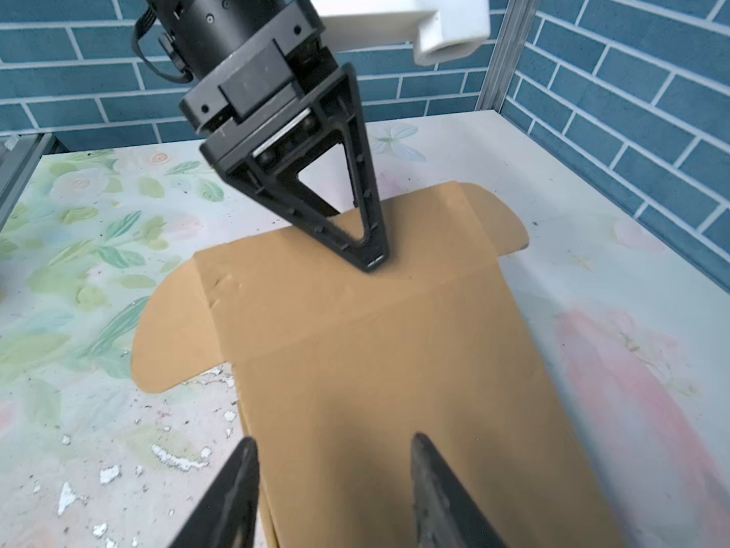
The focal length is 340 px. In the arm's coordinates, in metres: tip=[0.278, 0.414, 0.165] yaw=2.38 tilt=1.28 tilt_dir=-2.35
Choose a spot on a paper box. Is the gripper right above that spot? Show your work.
Paper box: at (365, 360)
Where the gripper would land: (317, 506)
Gap right in the image ≈ 0.020 m
Gap up in the image ≈ 0.048 m
Image right, in the arm's axes = (cos(yaw), sin(yaw)) = (cos(2.38), sin(2.38)) = (-0.724, 0.690)
Image up, in the arm's axes = (-sin(yaw), cos(yaw)) = (-0.690, -0.724)
Move = gap right × image right + gap up × image up = 0.020 × (-0.724, 0.690) + 0.048 × (-0.690, -0.724) = (-0.048, -0.021) m
Goal = tip + move = (0.278, 0.414) + (-0.048, -0.021) = (0.230, 0.393) m
Distance to move = √((-0.048)² + (-0.021)²) = 0.052 m
Lined up (within 0.02 m)? 0.052 ≥ 0.02, so no
